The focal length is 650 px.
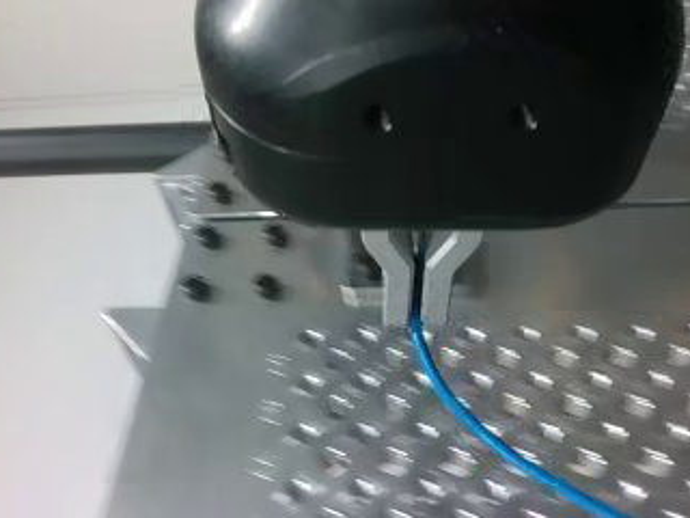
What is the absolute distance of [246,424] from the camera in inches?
8.89

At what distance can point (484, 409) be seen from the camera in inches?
8.68

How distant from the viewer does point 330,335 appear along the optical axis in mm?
250

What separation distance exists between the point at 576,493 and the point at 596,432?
0.078ft

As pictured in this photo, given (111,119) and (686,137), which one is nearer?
(686,137)

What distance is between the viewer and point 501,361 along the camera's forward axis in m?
0.237

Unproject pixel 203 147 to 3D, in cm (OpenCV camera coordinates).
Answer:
(-7.7, -6.1, 36.3)

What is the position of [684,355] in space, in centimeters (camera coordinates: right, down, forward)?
(12.0, 3.4, 22.7)

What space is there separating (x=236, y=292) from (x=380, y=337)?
65mm

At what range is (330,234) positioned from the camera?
28.9cm

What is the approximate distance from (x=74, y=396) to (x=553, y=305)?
3.236 feet

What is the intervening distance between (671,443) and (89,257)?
1.245 metres

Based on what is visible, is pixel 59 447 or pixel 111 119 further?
pixel 111 119

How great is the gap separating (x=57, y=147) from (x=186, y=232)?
15.8 centimetres

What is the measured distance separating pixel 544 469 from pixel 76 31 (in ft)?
5.241

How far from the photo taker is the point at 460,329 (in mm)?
245

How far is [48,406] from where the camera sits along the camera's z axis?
1.056m

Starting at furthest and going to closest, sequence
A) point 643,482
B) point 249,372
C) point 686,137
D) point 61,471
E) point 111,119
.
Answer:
point 111,119 > point 61,471 > point 686,137 > point 249,372 > point 643,482

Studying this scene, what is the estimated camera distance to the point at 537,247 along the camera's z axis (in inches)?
10.66

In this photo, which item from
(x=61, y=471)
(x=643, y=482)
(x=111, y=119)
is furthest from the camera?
(x=111, y=119)

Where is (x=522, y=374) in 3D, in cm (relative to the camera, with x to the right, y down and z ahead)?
(6.3, 4.1, 22.8)

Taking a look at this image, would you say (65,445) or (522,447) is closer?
(522,447)

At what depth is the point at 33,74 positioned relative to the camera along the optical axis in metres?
1.620
